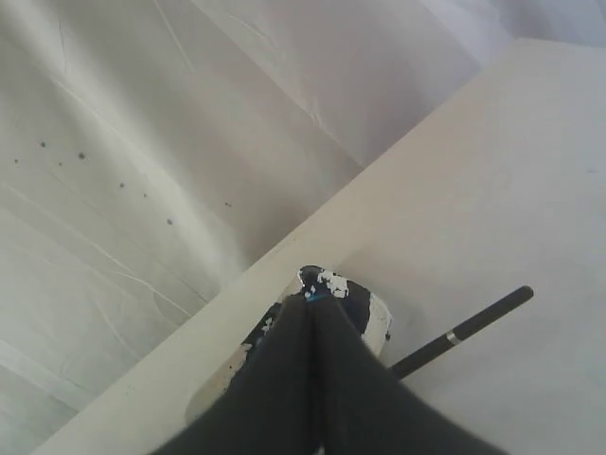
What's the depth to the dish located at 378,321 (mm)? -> 414 mm
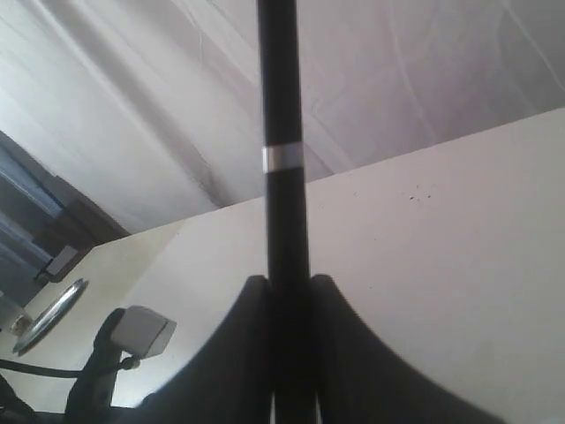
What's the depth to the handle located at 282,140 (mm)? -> 102 mm
